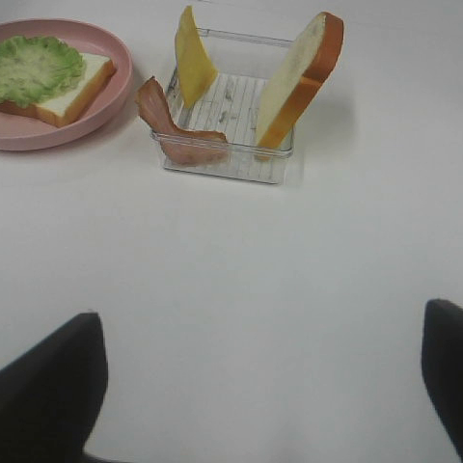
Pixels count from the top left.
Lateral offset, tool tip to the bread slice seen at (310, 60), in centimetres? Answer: Right 5.2 centimetres.
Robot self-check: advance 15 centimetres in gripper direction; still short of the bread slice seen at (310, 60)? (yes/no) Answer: Yes.
